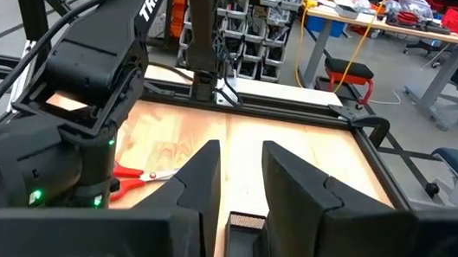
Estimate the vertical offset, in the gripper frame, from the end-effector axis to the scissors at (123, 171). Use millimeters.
down 207
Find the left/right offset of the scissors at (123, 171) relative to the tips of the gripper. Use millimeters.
left 156
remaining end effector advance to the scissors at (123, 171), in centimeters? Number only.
28.8
